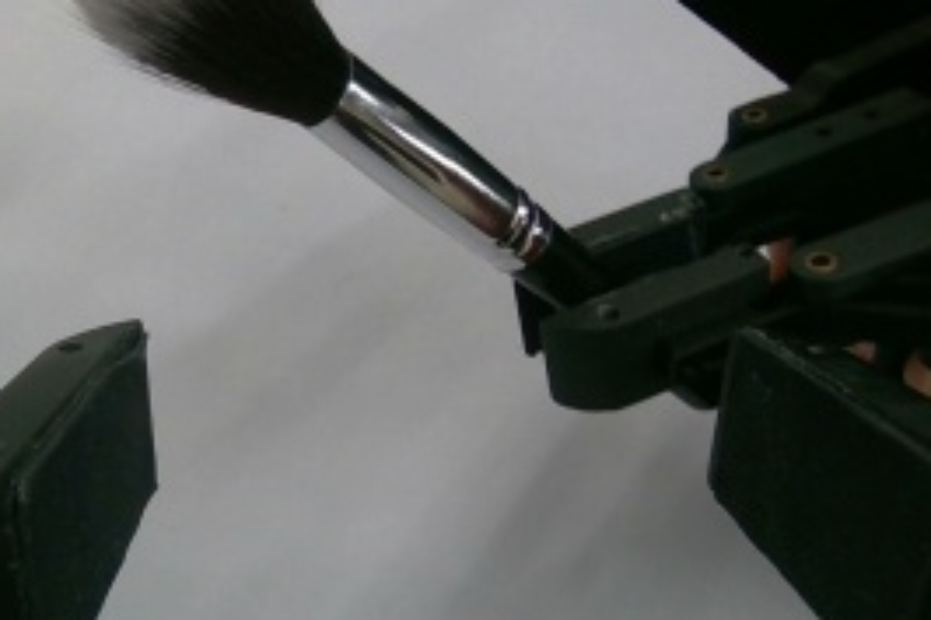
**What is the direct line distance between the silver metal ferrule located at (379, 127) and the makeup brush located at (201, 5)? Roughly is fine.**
3 centimetres

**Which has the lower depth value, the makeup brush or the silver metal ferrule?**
the makeup brush

